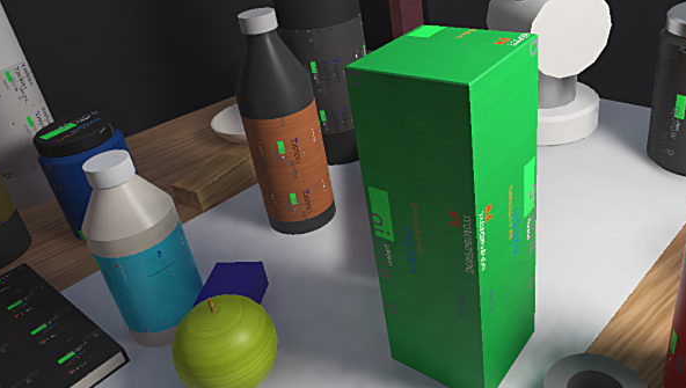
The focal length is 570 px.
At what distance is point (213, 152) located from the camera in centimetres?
71.3

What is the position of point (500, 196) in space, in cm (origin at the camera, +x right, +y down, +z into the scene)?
(8.1, 0.1, 28.9)

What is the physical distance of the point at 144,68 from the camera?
88.3cm

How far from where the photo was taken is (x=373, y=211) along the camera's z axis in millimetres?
323

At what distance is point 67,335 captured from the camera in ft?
1.46

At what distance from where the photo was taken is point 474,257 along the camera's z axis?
28.8cm

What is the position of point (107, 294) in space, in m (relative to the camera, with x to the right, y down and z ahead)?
(-0.202, 0.086, 0.503)

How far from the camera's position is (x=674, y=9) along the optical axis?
47.6cm

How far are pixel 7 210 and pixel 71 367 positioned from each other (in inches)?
8.88

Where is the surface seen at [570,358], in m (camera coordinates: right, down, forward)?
(0.138, 0.100, 0.342)

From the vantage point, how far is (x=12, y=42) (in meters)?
0.61

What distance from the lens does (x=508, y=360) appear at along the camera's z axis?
359 mm

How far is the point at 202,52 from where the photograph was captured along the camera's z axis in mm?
928
